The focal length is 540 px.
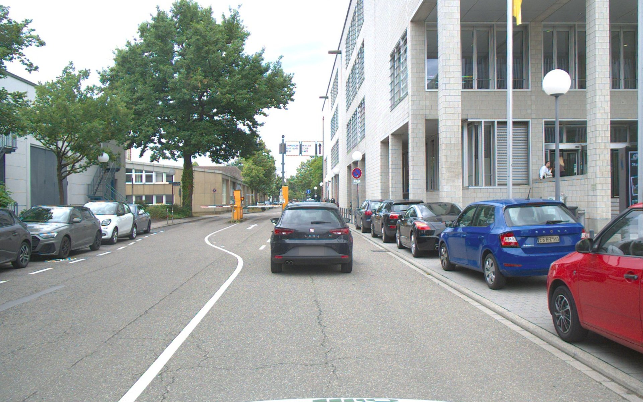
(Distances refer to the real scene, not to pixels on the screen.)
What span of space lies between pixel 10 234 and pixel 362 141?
32.7m

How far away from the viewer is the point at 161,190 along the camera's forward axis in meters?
66.0

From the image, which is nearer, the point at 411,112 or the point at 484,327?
the point at 484,327

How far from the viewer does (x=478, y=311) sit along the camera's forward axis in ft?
24.7

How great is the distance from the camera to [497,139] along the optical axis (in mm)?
24841

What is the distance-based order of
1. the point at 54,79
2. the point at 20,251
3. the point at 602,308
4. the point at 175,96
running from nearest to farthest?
the point at 602,308 → the point at 20,251 → the point at 54,79 → the point at 175,96

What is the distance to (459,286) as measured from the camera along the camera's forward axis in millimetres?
9536

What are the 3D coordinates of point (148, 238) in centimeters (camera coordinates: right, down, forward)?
(-777, 167, 2353)

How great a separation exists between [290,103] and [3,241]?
40.3m

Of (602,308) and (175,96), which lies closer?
(602,308)

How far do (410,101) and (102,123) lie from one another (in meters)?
15.7

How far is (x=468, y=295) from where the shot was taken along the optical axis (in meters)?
8.83

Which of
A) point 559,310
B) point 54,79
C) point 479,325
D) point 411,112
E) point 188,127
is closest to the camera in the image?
point 559,310

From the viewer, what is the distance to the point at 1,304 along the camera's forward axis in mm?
8463

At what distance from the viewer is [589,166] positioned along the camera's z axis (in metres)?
19.8

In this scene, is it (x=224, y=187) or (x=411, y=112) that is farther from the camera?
(x=224, y=187)

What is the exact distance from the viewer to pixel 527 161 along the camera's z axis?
2503cm

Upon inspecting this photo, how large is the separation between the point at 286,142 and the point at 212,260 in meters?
26.5

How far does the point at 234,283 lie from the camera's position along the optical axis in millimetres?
9869

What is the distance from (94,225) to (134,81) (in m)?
30.0

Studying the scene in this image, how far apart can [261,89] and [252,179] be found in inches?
1313

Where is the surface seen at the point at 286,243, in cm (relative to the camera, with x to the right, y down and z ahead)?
(-79, 86, 1065)

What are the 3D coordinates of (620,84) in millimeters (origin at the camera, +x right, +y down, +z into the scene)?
(13799, -5047, 25377)
